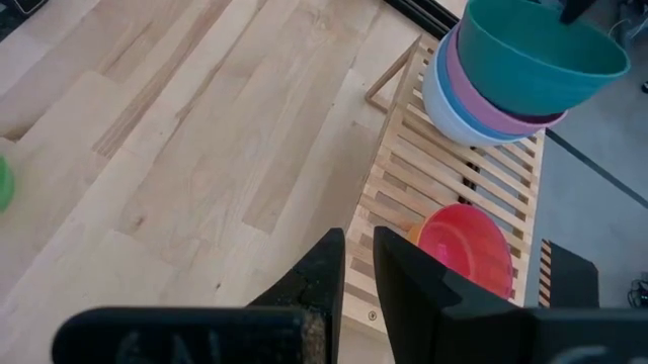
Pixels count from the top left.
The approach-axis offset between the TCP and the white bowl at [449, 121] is 0.274 meters.
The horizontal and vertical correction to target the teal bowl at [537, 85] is 0.173 meters to the right and 0.036 meters up.
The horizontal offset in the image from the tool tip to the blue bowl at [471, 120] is 0.144 meters to the right.
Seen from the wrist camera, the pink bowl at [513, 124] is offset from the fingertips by 0.176 meters to the right.
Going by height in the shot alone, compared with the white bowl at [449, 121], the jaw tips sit lower.
